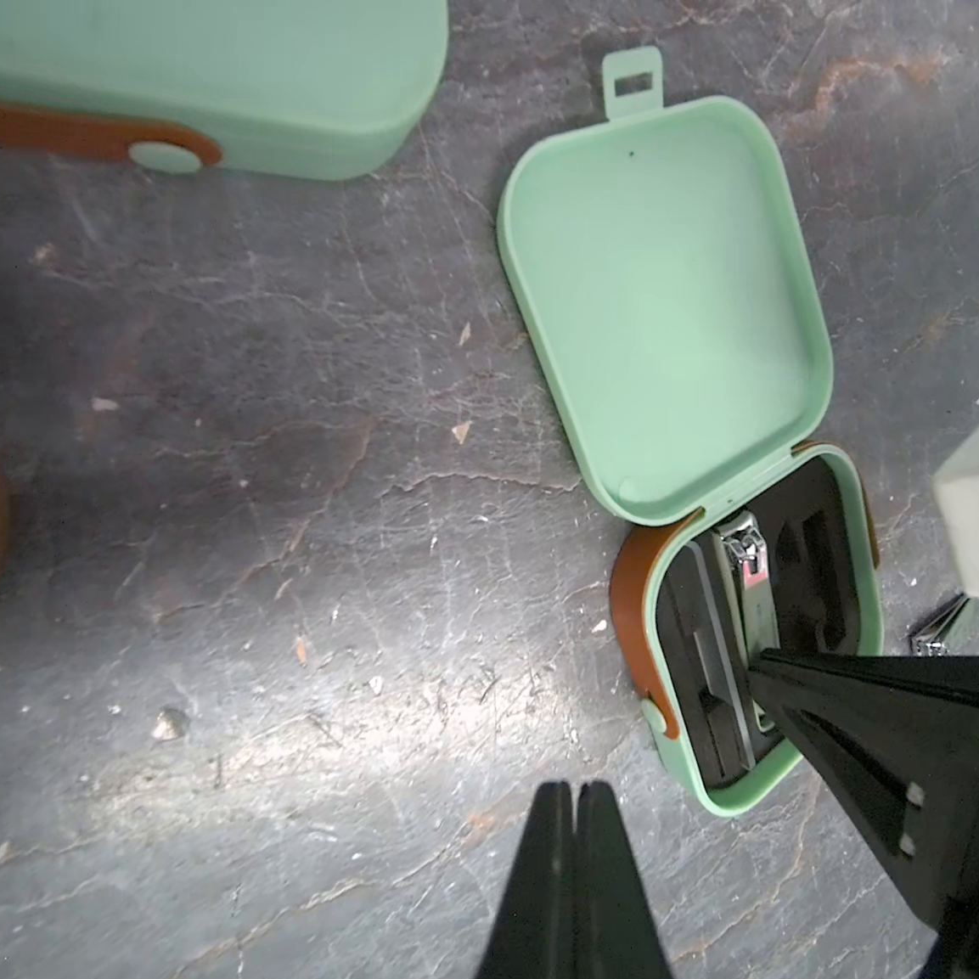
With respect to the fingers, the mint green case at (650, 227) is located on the right.
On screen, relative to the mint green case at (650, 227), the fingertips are lower.
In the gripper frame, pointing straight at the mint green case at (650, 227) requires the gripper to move up.
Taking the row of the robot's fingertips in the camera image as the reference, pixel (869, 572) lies above it.
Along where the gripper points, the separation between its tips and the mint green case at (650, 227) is 0.133 m.
